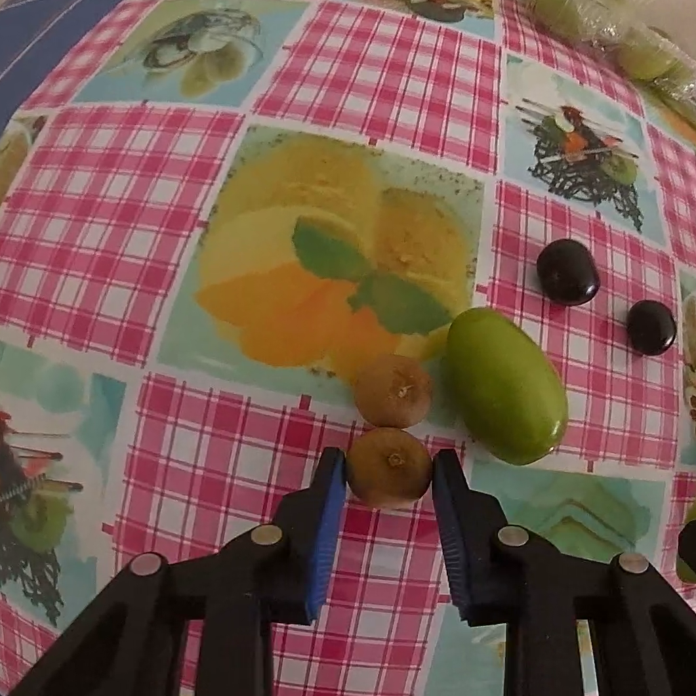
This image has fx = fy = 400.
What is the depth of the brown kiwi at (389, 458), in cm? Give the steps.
Physical size ≈ 2.5 cm
Endpoints: (389, 428), (389, 508)
Apparent size = 508 - 428 = 80 px
Depth = focal length × physical size / apparent size = 400 × 2.5 / 80 = 12.5 cm
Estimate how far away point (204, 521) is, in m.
0.12
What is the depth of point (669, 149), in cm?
21.8
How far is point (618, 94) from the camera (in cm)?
21.7
